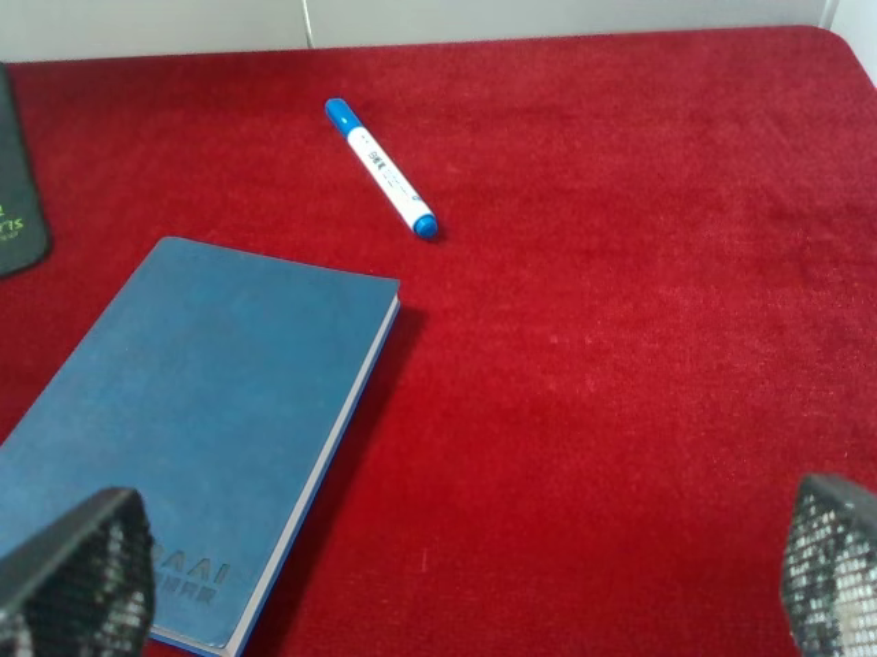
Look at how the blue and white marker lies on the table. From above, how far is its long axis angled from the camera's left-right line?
roughly 62°
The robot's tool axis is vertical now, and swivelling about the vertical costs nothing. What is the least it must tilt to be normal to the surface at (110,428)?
roughly 2°
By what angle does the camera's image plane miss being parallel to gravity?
roughly 50°
